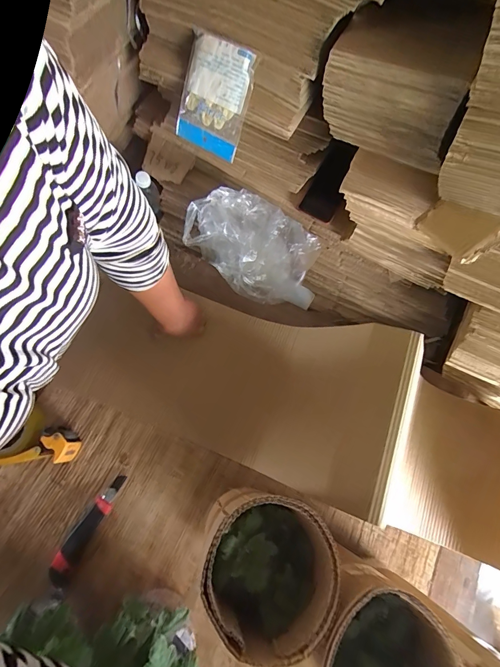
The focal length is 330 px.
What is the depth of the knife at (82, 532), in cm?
56.9
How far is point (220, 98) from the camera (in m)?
0.604
